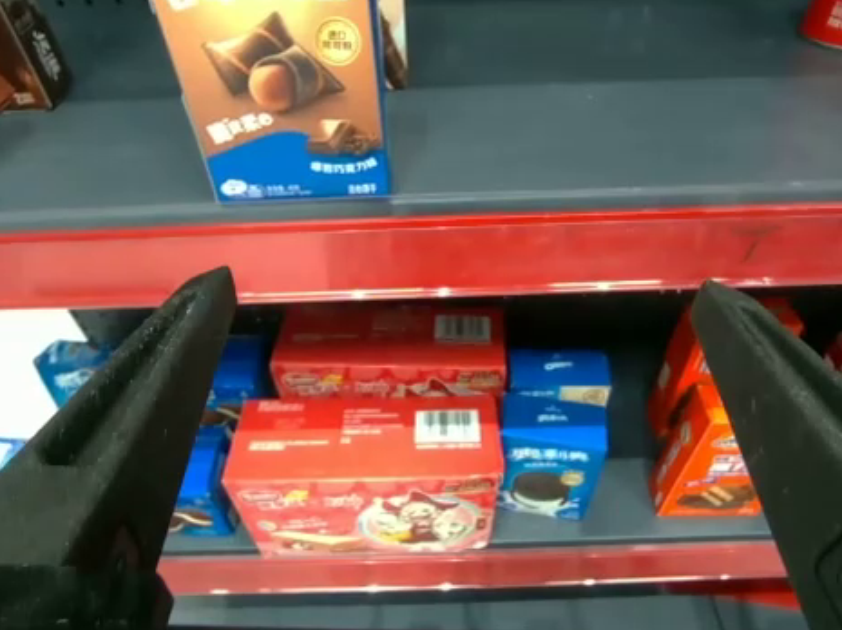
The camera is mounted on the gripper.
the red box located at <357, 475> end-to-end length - 10.1 inches.
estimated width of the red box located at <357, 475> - 6.2 inches.
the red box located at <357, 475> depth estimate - 21.1 inches.
